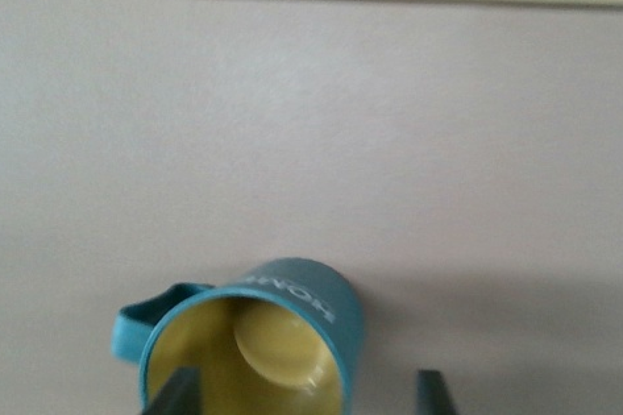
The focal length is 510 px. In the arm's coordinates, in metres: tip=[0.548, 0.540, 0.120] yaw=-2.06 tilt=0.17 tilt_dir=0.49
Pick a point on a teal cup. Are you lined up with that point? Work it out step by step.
Teal cup: at (304, 303)
Spot straight below the gripper: (339, 338)
Offset right in the picture ≈ -0.009 m
Offset up in the picture ≈ 0.020 m
Picture right, in the arm's axes = (cos(yaw), sin(yaw)) = (cos(-2.06), sin(-2.06)) = (-0.470, -0.883)
Picture up, in the arm's axes = (-sin(yaw), cos(yaw)) = (0.883, -0.470)
Move = offset right * picture right + offset up * picture up = -0.009 * (-0.470, -0.883) + 0.020 * (0.883, -0.470) = (0.022, -0.001) m
Target = tip + move = (0.548, 0.540) + (0.022, -0.001) = (0.570, 0.539) m
Length of the move = sqrt(0.022^2 + (-0.001)^2) = 0.022 m
Lined up (within 0.02 m)? 0.022 >= 0.02, so no
